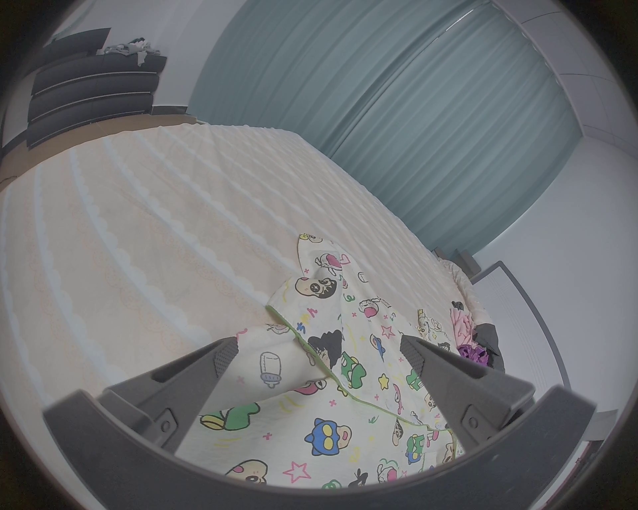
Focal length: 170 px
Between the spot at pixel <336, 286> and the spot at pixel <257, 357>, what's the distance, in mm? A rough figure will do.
114
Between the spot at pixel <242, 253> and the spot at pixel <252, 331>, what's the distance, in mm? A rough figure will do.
108
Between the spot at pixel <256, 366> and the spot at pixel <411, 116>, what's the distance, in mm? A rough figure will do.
1571
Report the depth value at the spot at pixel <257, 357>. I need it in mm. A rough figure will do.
145
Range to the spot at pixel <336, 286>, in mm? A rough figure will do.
199
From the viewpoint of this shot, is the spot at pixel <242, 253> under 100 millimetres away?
Nope
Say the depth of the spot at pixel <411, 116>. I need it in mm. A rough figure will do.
955
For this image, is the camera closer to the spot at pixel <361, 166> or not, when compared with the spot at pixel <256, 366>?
Nope
